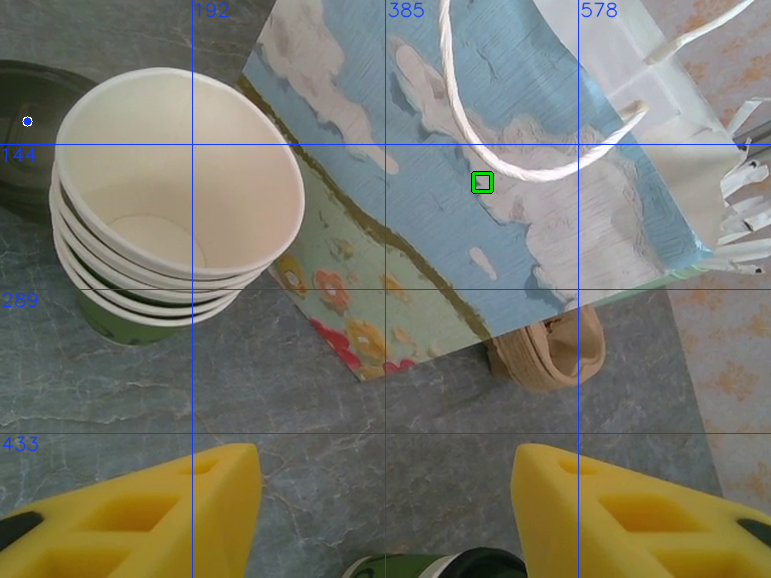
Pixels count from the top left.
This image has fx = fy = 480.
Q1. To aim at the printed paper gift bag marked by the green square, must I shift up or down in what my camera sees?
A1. Up

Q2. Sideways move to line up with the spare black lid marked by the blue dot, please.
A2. Left by 20.6 centimetres

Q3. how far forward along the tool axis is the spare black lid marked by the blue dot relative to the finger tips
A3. 21.1 centimetres

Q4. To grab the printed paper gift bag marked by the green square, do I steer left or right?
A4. Right

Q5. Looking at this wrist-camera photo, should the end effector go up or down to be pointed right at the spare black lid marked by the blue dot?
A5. Up

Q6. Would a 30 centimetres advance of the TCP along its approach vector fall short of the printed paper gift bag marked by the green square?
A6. No

